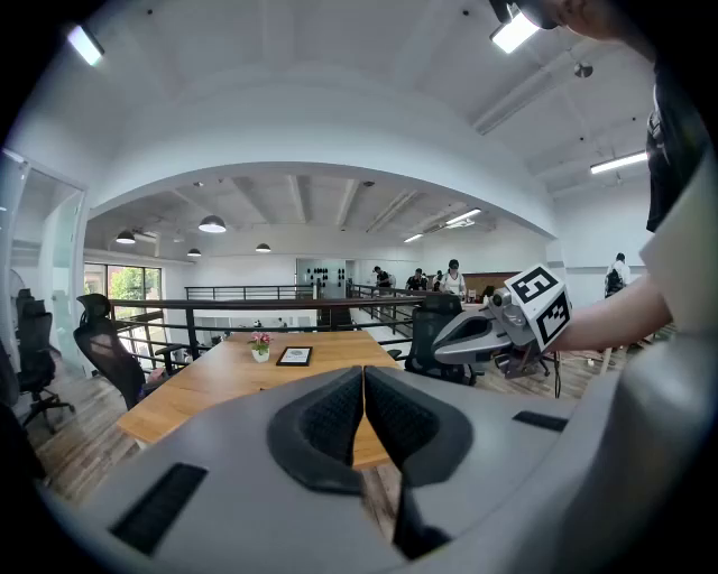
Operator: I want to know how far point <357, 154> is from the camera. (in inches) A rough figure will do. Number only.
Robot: 50
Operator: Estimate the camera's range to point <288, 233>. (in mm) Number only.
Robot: 5305
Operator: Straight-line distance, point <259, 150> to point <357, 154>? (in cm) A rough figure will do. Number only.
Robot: 84
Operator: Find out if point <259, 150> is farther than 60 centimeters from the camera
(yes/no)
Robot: Yes.
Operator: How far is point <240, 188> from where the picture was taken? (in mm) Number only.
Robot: 3156
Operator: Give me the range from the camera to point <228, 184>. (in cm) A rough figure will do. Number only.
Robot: 291
